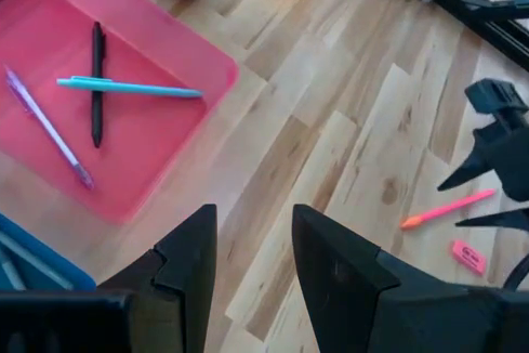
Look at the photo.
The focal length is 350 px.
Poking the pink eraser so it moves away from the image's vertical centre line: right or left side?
left

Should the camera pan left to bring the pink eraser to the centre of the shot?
no

